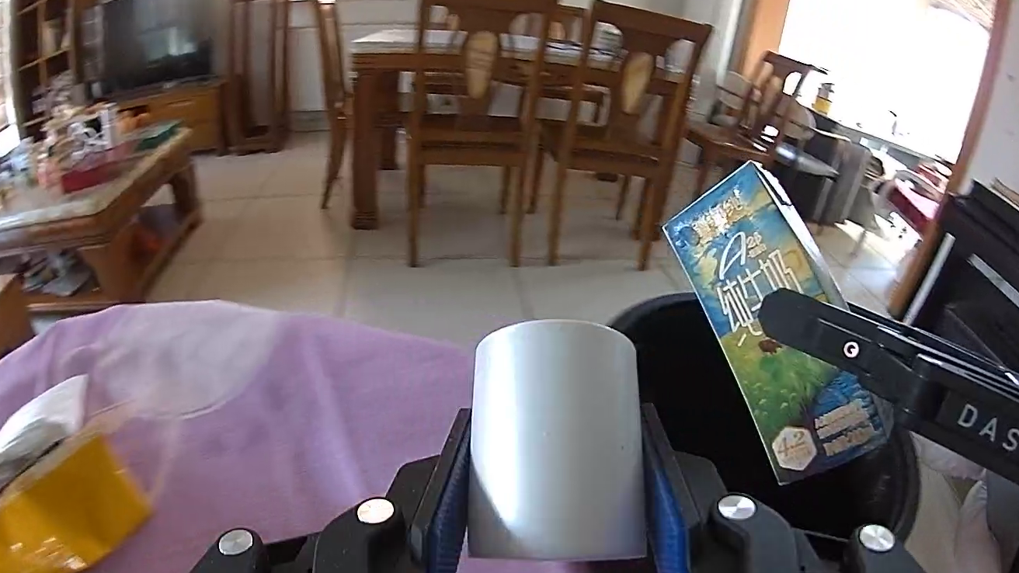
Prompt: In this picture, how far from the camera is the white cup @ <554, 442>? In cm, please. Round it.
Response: approximately 9 cm

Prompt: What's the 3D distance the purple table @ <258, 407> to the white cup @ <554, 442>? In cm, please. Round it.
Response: approximately 24 cm

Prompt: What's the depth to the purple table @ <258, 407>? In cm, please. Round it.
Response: approximately 25 cm

